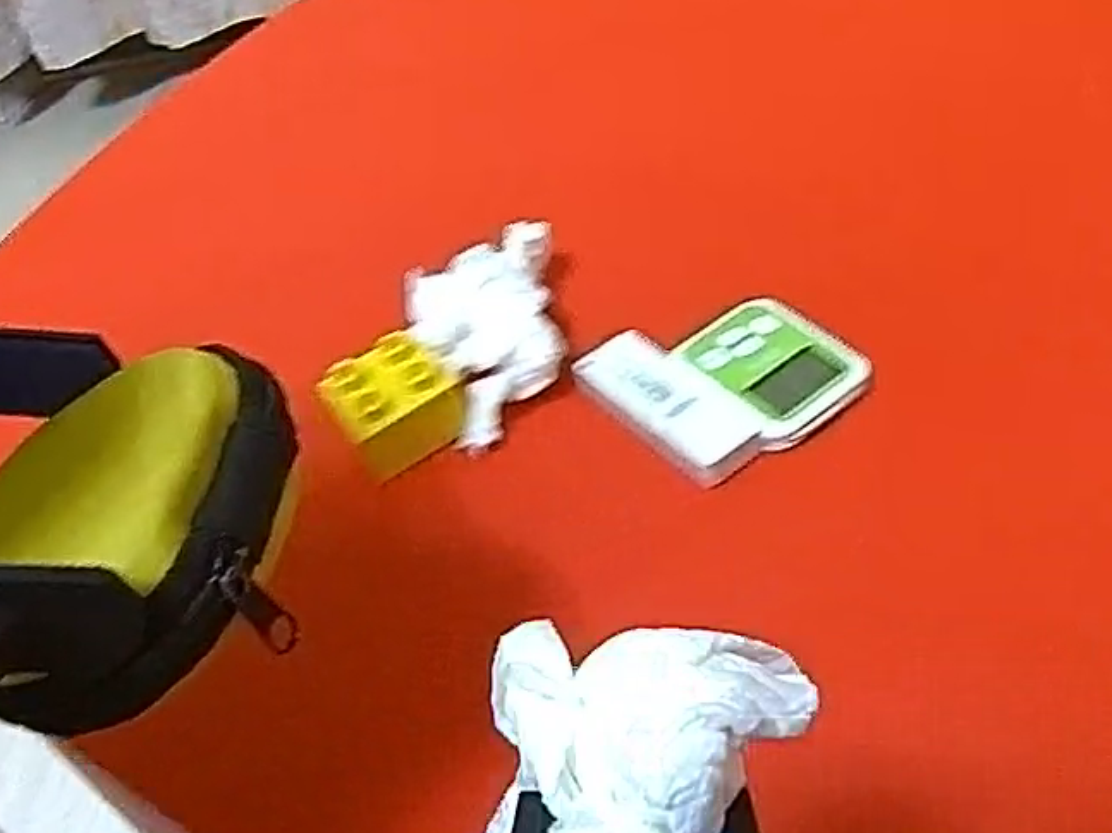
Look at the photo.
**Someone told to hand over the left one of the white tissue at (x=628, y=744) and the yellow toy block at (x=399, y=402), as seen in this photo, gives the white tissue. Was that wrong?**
Yes

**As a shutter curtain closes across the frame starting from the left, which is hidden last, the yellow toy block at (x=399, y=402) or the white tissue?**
The white tissue

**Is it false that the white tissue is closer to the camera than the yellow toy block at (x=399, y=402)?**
No

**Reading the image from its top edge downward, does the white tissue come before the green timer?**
No

